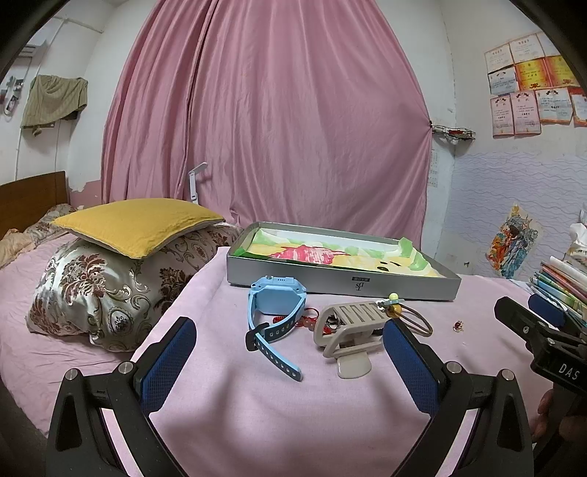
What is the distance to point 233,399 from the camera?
124 millimetres

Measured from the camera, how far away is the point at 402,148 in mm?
1173

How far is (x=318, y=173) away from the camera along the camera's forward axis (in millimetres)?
1264

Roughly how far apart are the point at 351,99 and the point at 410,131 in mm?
426

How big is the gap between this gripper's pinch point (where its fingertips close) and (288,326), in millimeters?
68

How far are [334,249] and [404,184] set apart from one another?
1.120 meters

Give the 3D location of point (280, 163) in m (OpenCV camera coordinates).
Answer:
(-0.055, -0.551, 1.278)

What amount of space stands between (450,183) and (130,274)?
1825 mm

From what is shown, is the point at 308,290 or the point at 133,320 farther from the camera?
the point at 133,320

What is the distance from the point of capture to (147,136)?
121.2 cm

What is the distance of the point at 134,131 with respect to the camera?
1.183m

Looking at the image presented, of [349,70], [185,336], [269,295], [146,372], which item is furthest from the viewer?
[349,70]

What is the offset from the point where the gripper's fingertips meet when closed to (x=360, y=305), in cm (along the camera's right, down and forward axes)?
(5.7, 0.5, 4.1)

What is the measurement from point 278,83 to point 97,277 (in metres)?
1.352

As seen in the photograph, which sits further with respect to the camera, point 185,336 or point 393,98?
point 393,98

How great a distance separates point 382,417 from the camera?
116 millimetres

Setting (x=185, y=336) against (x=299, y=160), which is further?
(x=299, y=160)

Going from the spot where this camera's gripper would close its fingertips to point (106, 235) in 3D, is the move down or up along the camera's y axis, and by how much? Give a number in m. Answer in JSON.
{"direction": "up", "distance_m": 0.081}

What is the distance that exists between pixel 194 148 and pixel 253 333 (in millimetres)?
1459

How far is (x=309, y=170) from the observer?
126.5 cm

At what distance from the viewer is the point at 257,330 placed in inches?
6.70

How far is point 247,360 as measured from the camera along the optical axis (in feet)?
0.530

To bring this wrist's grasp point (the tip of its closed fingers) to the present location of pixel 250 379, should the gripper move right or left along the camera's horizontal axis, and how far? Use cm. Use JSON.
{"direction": "left", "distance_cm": 2.8}

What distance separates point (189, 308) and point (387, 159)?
137.3 centimetres

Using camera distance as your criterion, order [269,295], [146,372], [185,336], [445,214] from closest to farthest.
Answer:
[146,372] < [185,336] < [269,295] < [445,214]

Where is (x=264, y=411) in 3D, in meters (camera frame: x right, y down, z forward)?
(-0.016, 0.099, 0.119)

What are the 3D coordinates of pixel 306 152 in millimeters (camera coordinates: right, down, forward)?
(99, -606, 1227)
